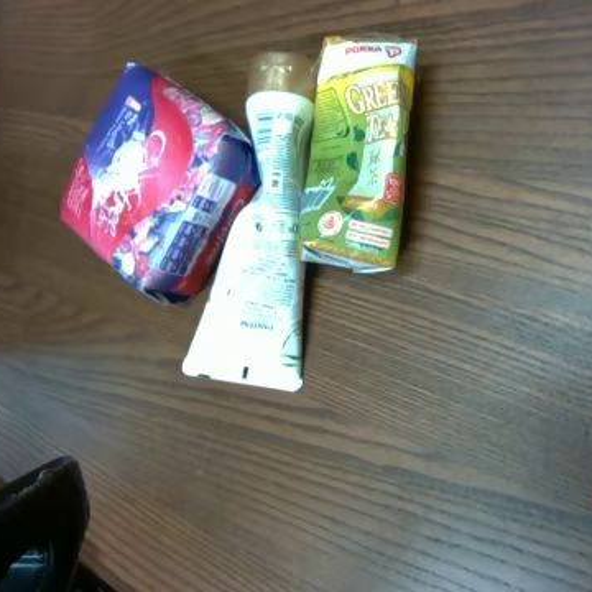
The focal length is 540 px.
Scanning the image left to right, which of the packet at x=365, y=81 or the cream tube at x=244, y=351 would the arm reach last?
the packet
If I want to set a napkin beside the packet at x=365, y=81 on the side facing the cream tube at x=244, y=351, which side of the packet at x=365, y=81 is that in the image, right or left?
left
